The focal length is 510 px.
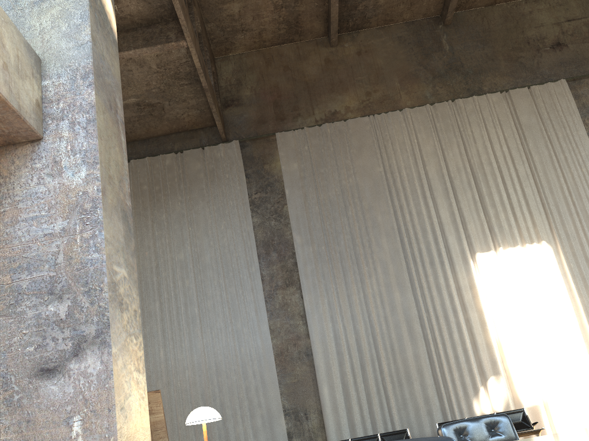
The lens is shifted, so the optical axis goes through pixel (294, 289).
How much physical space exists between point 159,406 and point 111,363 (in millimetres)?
1072

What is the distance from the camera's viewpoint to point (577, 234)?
11.9 meters

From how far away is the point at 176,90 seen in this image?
475 inches

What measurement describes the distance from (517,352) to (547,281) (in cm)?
186

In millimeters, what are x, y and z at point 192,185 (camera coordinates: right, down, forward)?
(-2621, -2648, 12976)

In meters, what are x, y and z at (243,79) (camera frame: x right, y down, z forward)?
(-1.41, -5.79, 13.98)

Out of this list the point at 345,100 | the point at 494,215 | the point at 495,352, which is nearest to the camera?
the point at 495,352

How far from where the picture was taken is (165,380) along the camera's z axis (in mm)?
11573

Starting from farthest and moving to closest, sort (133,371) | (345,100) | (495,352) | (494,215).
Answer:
(345,100) → (494,215) → (495,352) → (133,371)

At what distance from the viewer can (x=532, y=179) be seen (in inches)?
489

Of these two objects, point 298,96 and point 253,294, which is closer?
point 253,294

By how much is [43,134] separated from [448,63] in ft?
41.7

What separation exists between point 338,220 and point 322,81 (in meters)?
4.24

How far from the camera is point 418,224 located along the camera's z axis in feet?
40.3

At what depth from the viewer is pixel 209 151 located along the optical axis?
43.3 feet

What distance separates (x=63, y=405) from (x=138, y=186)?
10836 millimetres

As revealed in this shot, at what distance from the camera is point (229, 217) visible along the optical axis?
1261cm

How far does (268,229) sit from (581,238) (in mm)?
7443

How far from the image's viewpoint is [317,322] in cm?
1175

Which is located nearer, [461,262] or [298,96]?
[461,262]

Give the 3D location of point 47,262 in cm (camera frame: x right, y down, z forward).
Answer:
(-165, -17, 337)

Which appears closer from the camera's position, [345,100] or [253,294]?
[253,294]

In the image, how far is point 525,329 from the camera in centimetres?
1132
